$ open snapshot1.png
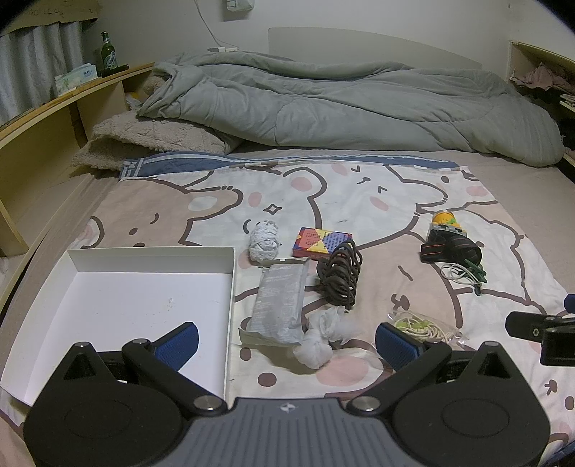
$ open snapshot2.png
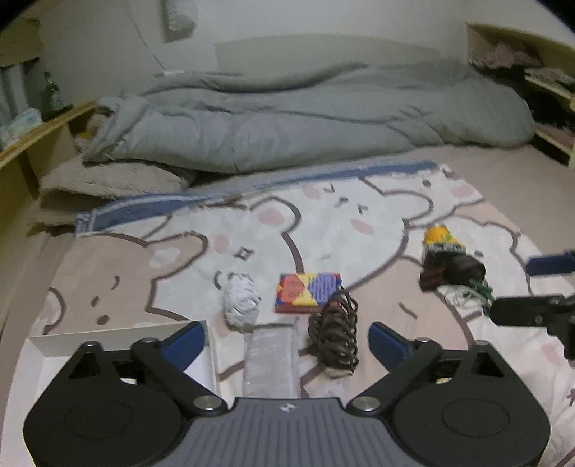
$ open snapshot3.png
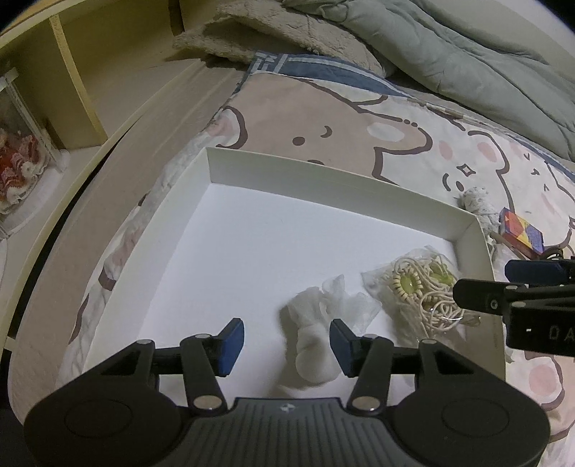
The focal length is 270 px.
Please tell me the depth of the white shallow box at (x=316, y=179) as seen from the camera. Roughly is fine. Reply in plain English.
Depth: 11 inches.

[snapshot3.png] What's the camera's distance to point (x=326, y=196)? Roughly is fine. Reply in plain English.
Close to 11 inches.

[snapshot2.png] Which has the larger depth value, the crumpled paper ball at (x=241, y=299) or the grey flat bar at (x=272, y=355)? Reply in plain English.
Farther: the crumpled paper ball

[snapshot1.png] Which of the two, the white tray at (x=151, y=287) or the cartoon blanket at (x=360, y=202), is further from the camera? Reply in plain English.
The cartoon blanket sits farther back.

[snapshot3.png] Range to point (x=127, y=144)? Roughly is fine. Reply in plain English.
I'd estimate 14 inches.

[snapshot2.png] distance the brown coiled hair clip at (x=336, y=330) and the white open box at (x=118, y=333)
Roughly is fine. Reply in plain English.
roughly 11 inches

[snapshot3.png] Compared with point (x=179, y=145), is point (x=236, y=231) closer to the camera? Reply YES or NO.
YES.

